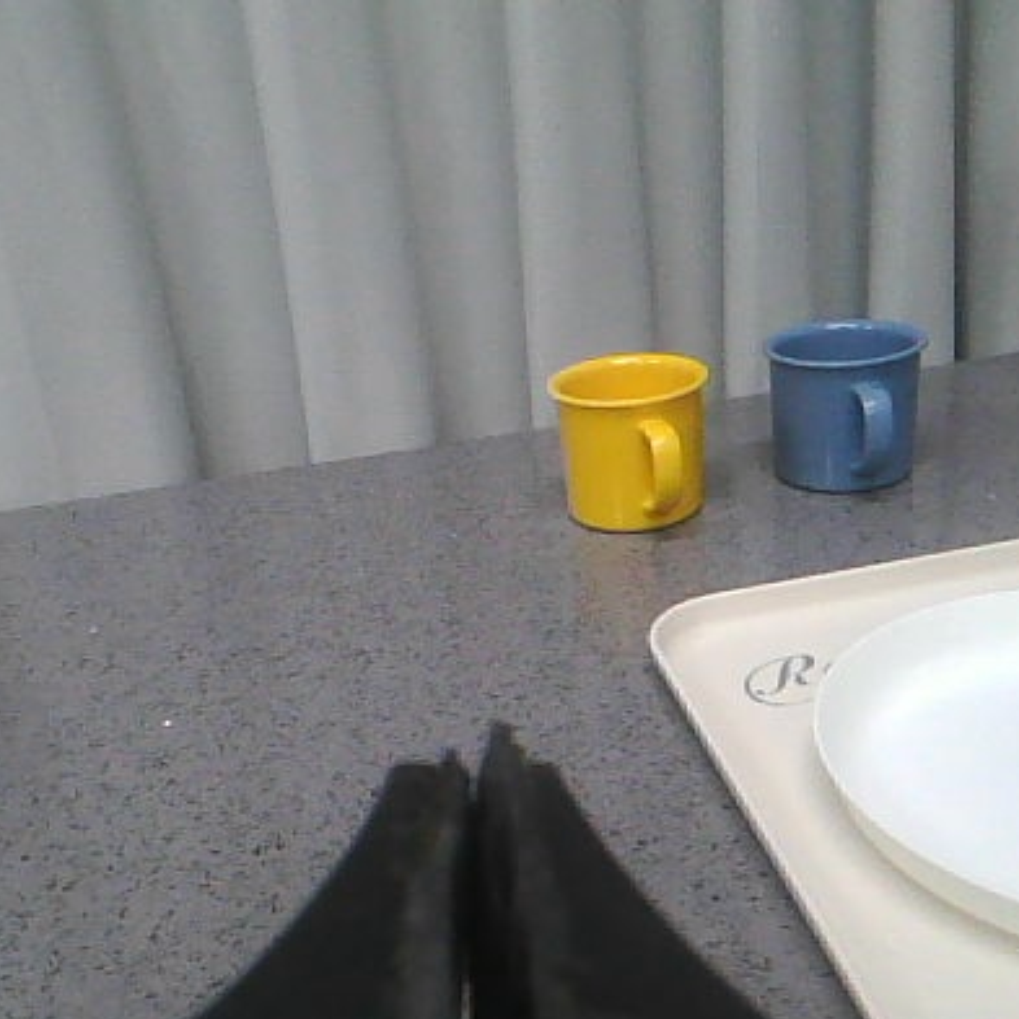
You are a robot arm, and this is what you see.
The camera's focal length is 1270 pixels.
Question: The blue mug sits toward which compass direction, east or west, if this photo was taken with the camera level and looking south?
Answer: west

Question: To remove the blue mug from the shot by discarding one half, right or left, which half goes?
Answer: right

